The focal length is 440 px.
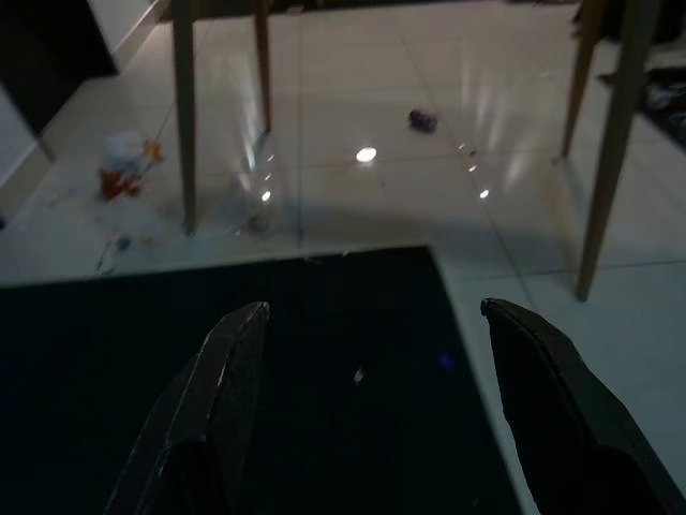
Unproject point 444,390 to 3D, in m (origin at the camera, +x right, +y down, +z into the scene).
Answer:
(0.190, 0.260, 0.830)

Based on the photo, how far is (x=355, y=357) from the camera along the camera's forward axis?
2.886ft

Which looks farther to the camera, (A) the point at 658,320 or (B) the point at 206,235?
(B) the point at 206,235

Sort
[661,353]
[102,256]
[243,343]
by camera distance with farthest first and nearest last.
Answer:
1. [102,256]
2. [661,353]
3. [243,343]

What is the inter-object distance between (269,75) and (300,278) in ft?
2.29

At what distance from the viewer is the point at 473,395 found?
0.82m

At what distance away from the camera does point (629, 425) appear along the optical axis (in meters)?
0.07

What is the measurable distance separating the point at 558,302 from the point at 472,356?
0.25 metres

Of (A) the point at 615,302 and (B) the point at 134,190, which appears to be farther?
(B) the point at 134,190

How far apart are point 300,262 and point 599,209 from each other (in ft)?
2.11

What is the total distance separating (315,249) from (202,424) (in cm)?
102.6

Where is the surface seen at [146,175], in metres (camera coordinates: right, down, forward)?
(-0.610, -0.239, 1.349)

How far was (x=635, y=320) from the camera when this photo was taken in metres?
0.91

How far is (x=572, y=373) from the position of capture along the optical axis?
0.251 ft

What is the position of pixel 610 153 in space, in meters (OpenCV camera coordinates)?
(0.484, -0.180, 0.792)

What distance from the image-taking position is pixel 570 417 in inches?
2.78

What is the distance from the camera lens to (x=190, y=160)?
101.8 cm

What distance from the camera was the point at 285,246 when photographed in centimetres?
110.7

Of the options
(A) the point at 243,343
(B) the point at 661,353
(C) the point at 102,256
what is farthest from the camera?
(C) the point at 102,256

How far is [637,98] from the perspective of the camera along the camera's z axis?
73.9 cm

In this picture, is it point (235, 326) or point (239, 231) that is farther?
point (239, 231)

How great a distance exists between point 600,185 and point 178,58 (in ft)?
2.82

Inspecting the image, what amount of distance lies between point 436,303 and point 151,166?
98.9 centimetres
